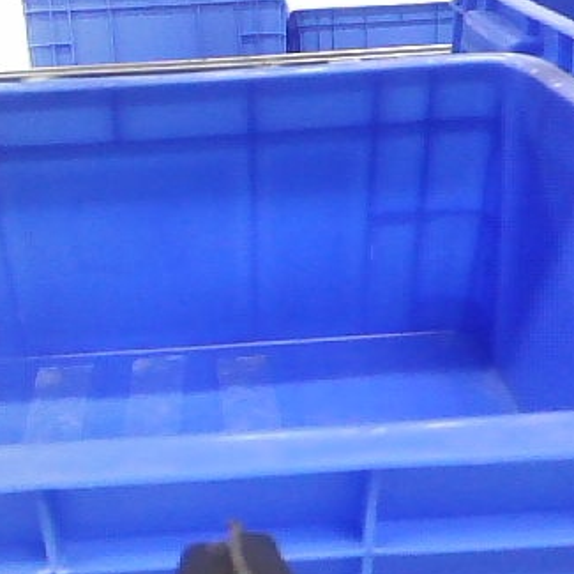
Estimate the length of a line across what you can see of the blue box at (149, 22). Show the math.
Real size ≈ 30.5 cm
Opposite edges: (26, 29), (284, 16)
Apparent size = √((284 - 26)² + (29 - 16)²) = 258 px
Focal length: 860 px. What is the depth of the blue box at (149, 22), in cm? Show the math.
Distance = focal length · real size / apparent size = 860 · 30.5 / 258 = 101.7 cm
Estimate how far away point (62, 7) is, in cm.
102.0
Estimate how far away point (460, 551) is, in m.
0.18
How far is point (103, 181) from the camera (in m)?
0.43
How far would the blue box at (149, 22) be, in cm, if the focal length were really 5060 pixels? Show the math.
Distance = focal length · real size / apparent size = 5060 · 30.5 / 258 = 598.2 cm
